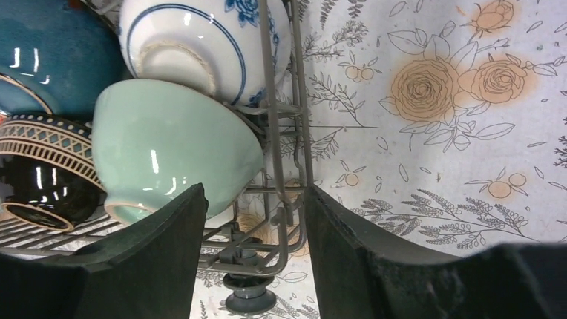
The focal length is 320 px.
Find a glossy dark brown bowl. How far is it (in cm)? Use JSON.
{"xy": [45, 182], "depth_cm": 22.7}
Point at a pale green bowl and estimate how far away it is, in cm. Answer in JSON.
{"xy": [172, 141], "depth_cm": 17.7}
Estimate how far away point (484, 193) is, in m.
0.201
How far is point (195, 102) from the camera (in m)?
0.179
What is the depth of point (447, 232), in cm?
21.1
